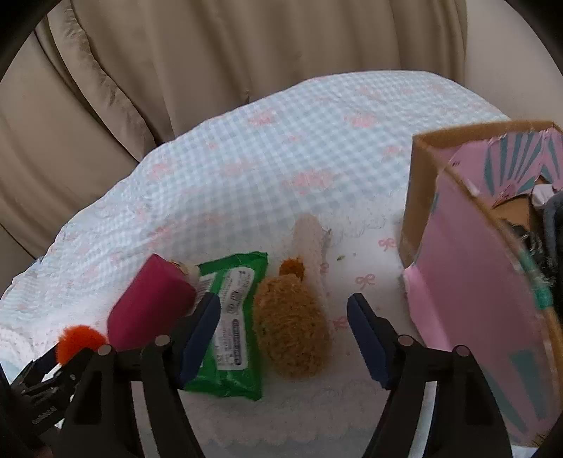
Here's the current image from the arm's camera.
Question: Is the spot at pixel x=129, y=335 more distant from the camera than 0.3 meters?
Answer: No

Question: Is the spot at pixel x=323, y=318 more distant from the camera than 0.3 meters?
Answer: No

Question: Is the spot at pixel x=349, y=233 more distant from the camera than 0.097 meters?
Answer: Yes

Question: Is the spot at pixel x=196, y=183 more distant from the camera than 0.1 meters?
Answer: Yes

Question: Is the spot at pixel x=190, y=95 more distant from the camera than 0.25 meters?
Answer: Yes

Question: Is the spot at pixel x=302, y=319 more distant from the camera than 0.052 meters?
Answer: Yes

